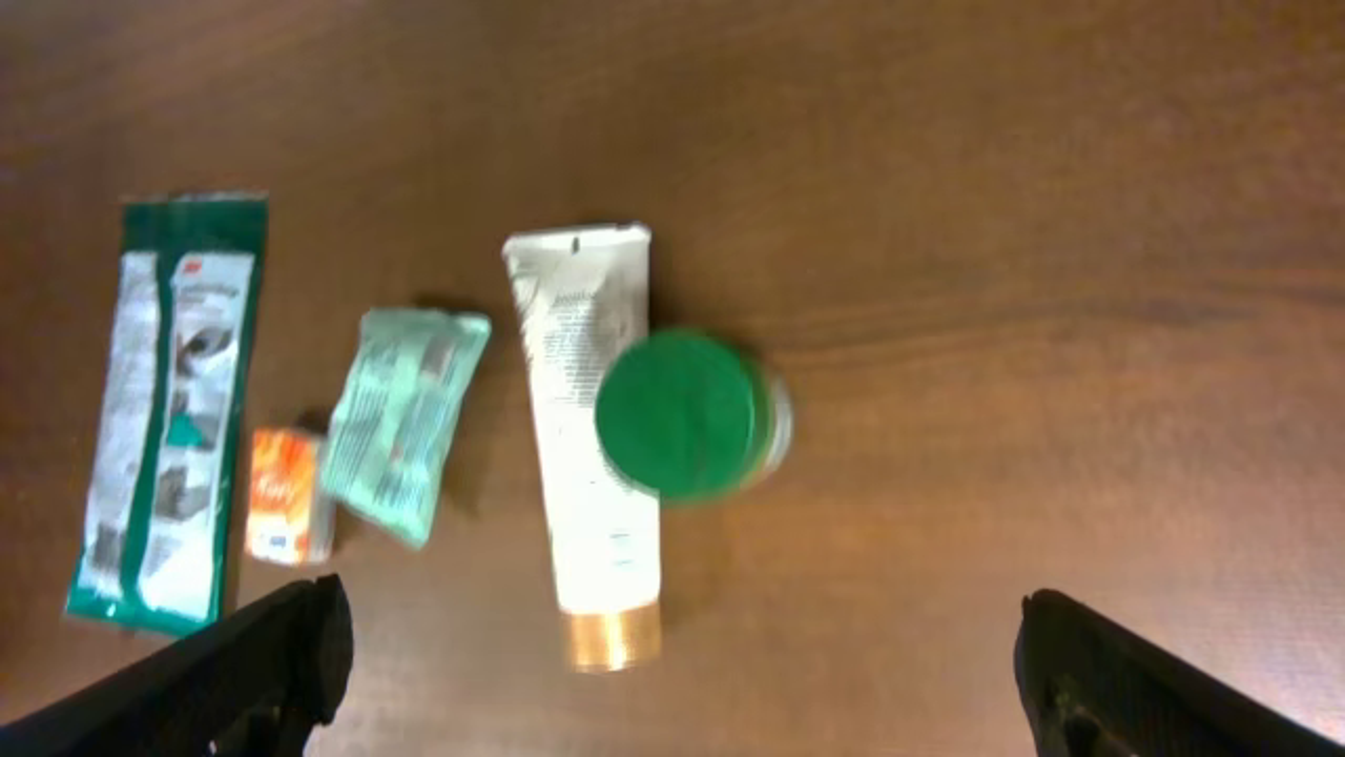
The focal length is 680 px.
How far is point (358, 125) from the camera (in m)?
0.443
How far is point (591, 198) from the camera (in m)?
0.377
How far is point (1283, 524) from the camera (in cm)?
25.9
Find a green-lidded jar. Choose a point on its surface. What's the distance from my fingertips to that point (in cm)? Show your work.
Where the fingertips would meet: at (665, 626), depth ≈ 9.5 cm
Green-lidded jar: at (694, 413), depth ≈ 25.8 cm
Ahead = object depth - fingertip depth = 25.8 - 9.5 = 16.3 cm
Right of the fingertips ≈ 1.1 cm
Down from the fingertips ≈ -2.1 cm
Straight-line distance = √(ahead² + right² + down²) = √(16.3² + 1.1² + (-2.1)²) = 16.5 cm
